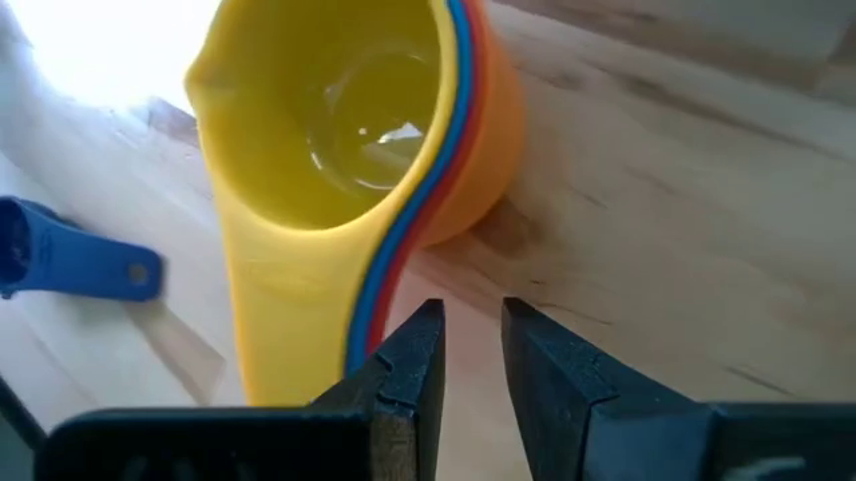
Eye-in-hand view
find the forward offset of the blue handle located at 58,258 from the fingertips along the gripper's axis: 4.4 inches.
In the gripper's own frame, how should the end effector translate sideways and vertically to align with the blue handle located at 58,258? Left: 8.3 inches; down: 1.2 inches.
